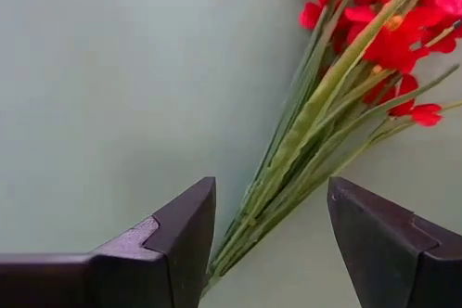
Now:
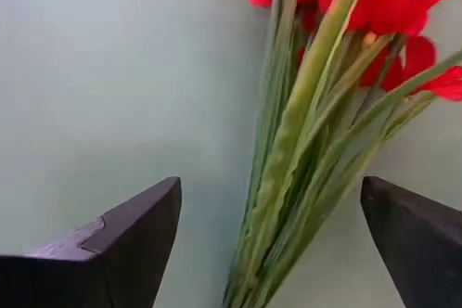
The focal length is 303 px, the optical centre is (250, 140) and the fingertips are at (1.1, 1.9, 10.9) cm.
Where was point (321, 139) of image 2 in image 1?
[326, 131]
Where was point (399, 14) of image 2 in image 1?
[400, 57]
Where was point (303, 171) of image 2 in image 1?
[307, 151]
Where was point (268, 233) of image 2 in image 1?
[273, 188]
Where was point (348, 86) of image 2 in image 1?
[355, 97]
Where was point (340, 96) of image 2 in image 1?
[348, 103]
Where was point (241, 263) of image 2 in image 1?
[247, 205]
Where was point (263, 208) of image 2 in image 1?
[274, 168]
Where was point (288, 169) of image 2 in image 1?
[298, 145]
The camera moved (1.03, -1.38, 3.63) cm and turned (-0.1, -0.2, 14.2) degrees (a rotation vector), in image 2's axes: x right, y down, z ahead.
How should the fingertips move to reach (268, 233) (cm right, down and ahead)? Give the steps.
Match in image 1: (273, 188)
Lens distortion: small
Corrected for the turn = (273, 188) rotated by (0.1, 0.2, -14.2) degrees = (285, 180)
Shift in y = 180 - 233 = -53 px
Pixels from centre = 180 - 140 = 40 px
Depth = (focal length × move down - pixels from centre × move ahead) / shift = (303 × (-1.38) - 40 × 3.63) / (-53) = (-418.14 - 145.2) / (-53) = -563.34 / (-53) = 10.6 cm
Right of the camera = (x - centre x) × depth / focal length = (268 - 250) × 10.6 / 303 = 0.6 cm
Down from the camera = (y - centre y) × depth / focal length = (233 - 140) × 10.6 / 303 = 3.3 cm
From the fingertips = (right, down, depth) - fingertips = (0.6, 3.3, 10.6) - (1.1, 1.9, 10.9) = (-0.5, 1.4, -0.3) cm
If I closed now, would that point be between the fingertips? maybe
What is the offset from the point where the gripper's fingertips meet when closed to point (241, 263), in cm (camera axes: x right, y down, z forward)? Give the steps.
Match in image 1: (247, 205)
Lens distortion: small
Corrected for the turn = (247, 205) rotated by (0.1, 0.2, -14.2) degrees = (264, 203)
Shift in y = 203 - 263 = -60 px
Pixels from centre = 203 - 140 = 63 px
Depth = (focal length × move down - pixels from centre × move ahead) / shift = (303 × (-1.38) - 63 × 3.63) / (-60) = (-418.14 - 228.69) / (-60) = -646.83 / (-60) = 10.8 cm
Right of the camera = (x - centre x) × depth / focal length = (241 - 250) × 10.8 / 303 = -0.3 cm
Down from the camera = (y - centre y) × depth / focal length = (263 - 140) × 10.8 / 303 = 4.4 cm
From the fingertips = (right, down, depth) - fingertips = (-0.3, 4.4, 10.8) - (1.1, 1.9, 10.9) = (-1.4, 2.5, -0.1) cm
If I closed now, would that point be between the fingertips? no
